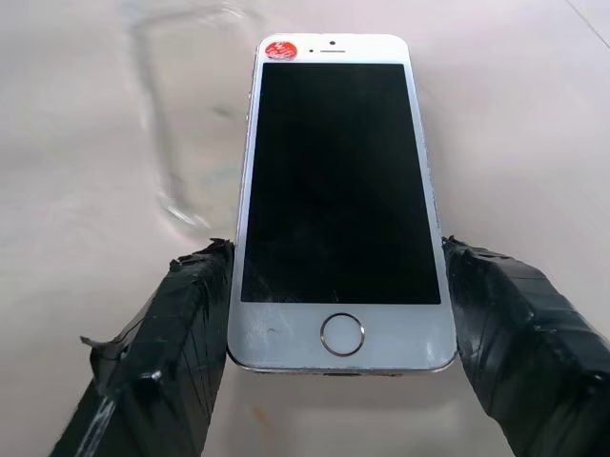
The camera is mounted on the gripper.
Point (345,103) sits 12 cm from the camera.
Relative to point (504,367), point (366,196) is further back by 4 cm.
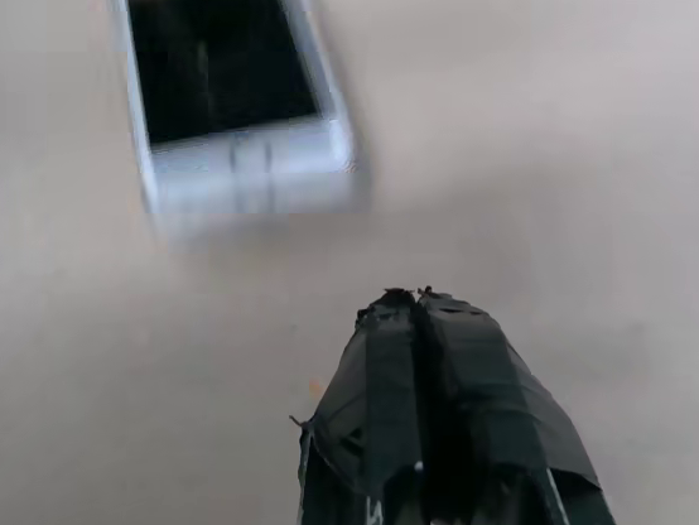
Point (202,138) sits 13 cm from the camera.
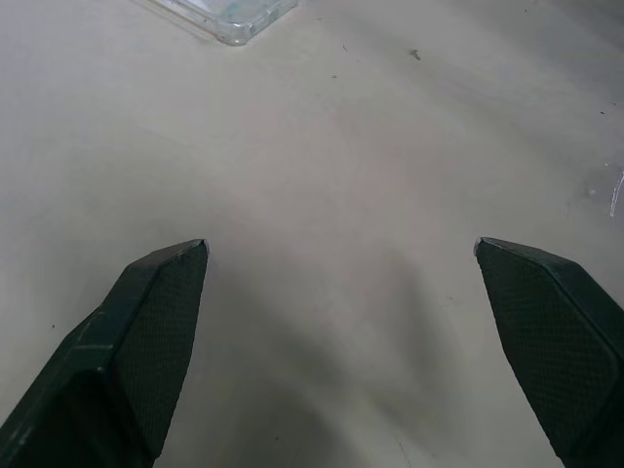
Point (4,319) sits 10 cm from the camera.
